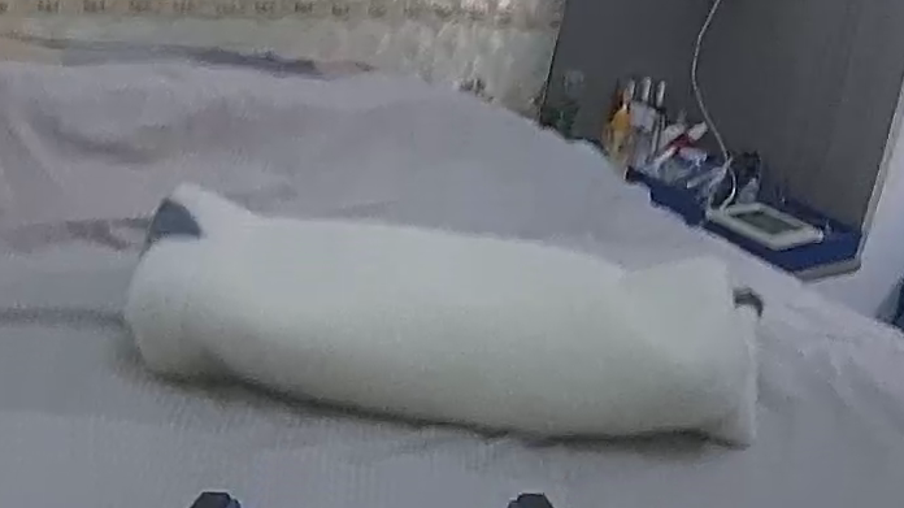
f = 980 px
Input: Could you tell me how long the white fleece garment at (442, 325) is in the real world in meters? (Use "None" if it's out of view.)
Output: 0.438m
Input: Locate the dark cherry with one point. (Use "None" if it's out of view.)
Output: None
